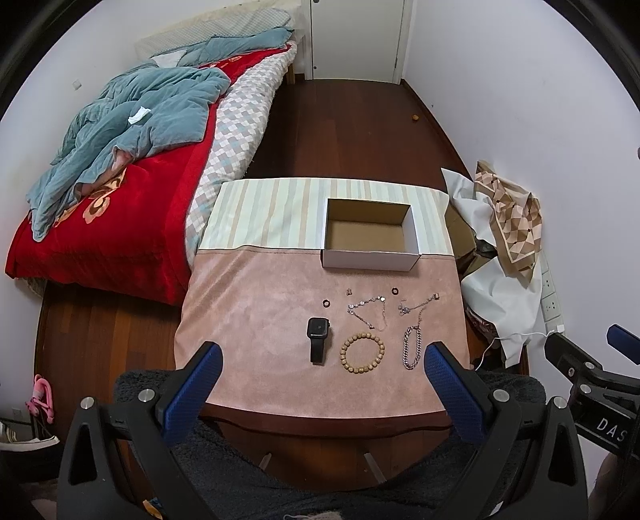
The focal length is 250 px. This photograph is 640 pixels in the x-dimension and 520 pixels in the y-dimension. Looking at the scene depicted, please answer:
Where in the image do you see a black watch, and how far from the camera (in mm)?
[317, 338], 379 mm

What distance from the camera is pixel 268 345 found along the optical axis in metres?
0.417

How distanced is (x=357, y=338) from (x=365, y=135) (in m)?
1.402

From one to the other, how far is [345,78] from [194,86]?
180.2 centimetres

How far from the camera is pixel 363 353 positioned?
41.2 centimetres

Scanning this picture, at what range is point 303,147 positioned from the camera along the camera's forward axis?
131.8 cm

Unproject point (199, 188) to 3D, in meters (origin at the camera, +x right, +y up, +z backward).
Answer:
(-0.306, 0.207, -0.536)

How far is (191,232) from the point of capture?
498 mm

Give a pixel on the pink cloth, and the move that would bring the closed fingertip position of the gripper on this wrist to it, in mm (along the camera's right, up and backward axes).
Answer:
[255,320], offset (-123, -56, -307)

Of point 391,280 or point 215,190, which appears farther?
point 215,190

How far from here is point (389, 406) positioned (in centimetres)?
36.9

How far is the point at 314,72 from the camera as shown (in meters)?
1.772

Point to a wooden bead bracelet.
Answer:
(362, 353)

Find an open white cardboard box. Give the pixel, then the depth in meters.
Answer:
(370, 257), 0.435 meters

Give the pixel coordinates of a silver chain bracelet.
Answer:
[411,351]

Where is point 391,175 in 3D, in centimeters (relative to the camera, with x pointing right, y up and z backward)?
(37.3, 51.8, -121.9)

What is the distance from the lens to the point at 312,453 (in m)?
0.674

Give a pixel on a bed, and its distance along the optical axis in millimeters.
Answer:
[120,192], 525 millimeters

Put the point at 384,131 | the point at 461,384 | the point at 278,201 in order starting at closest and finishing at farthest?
the point at 461,384 < the point at 278,201 < the point at 384,131

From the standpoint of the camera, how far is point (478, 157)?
101.8 cm

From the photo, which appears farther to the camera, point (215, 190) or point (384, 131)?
point (384, 131)

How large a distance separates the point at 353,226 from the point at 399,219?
10.3 centimetres

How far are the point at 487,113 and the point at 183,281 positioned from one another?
4.781 feet
